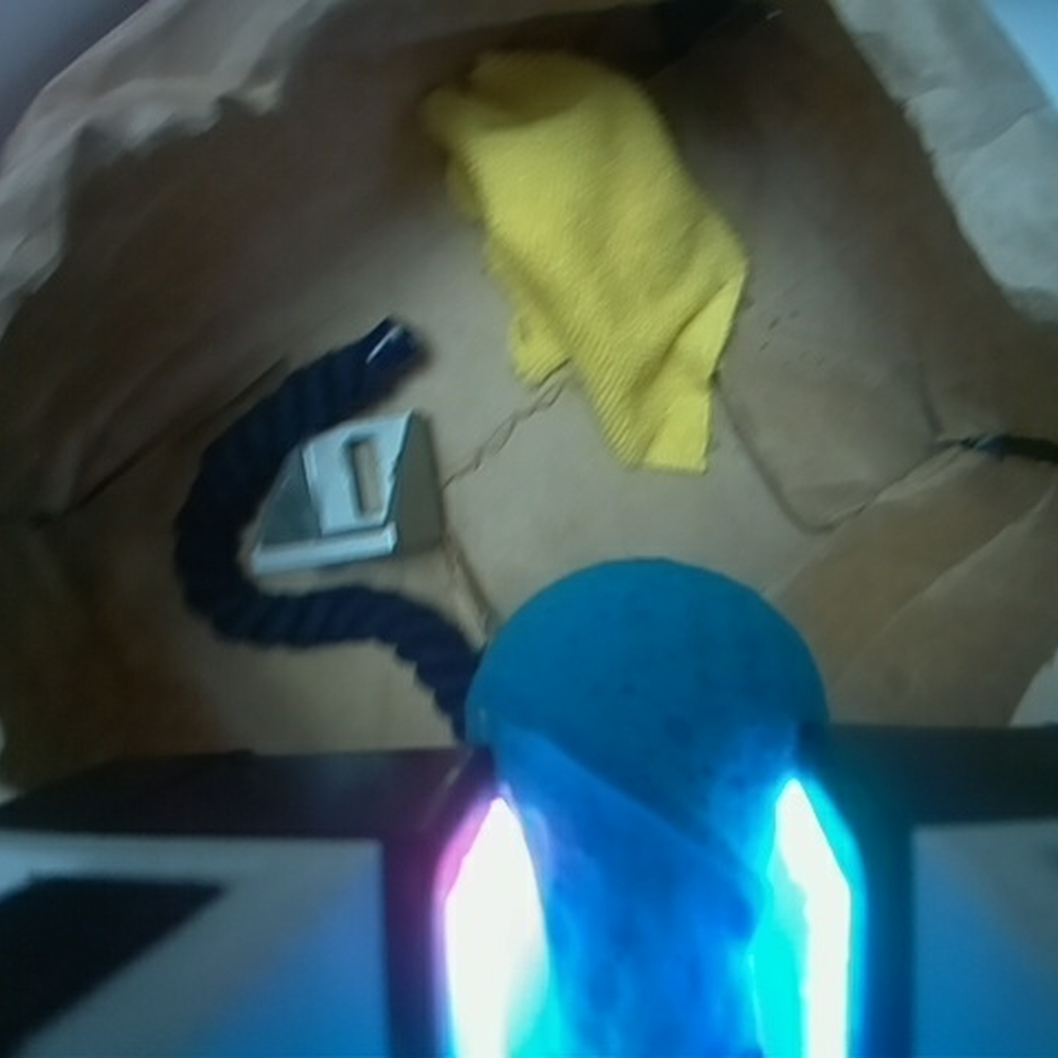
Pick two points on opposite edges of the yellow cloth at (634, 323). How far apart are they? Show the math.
Real size ≈ 13.3 cm
Endpoints: (535, 54), (689, 472)
Apparent size = √((689 - 535)² + (472 - 54)²) = 445 px
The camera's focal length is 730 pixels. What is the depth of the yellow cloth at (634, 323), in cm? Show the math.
Distance from the camera = focal length · real size / apparent size = 730 · 13.3 / 445 = 21.8 cm
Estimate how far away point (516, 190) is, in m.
0.189
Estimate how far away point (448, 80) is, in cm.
20.4
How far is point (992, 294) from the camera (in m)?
0.132
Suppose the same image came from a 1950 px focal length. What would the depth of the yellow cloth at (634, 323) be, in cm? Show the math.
Distance from the camera = focal length · real size / apparent size = 1950 · 13.3 / 445 = 58.3 cm
